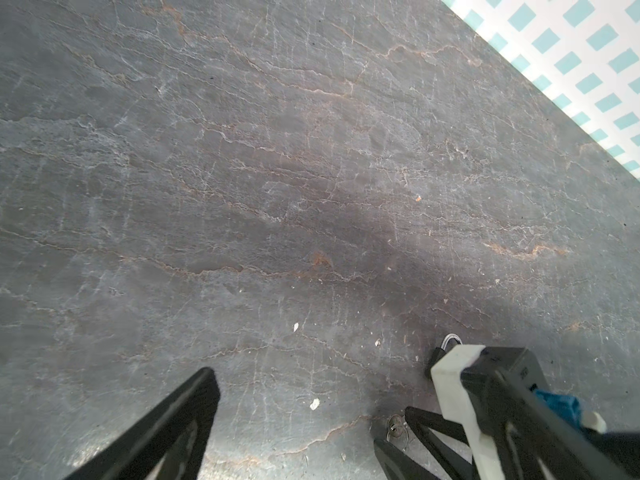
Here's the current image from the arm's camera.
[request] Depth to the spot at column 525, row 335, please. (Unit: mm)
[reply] 310 mm.
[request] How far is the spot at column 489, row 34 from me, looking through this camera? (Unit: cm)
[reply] 44 cm.
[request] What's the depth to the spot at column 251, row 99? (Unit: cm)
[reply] 27 cm.
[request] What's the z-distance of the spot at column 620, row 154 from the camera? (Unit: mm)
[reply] 510 mm.
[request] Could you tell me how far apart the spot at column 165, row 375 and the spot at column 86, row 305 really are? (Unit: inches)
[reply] 3 in.
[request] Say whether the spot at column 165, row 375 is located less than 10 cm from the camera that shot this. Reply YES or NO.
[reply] NO.
